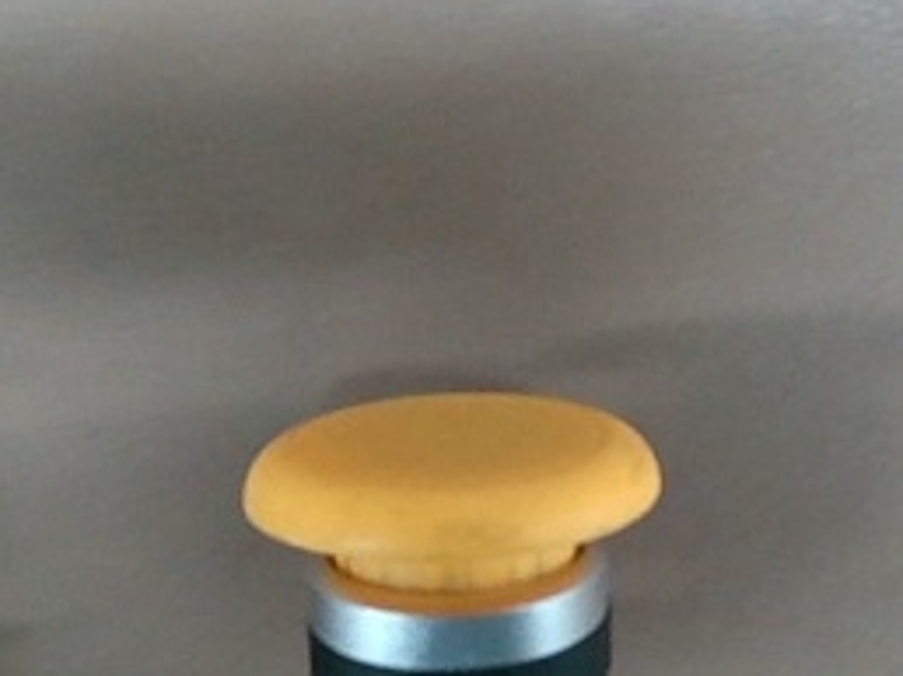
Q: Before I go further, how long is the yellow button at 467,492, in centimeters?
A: Around 3.7 centimeters
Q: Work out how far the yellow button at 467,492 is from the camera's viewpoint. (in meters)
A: Around 0.119 meters
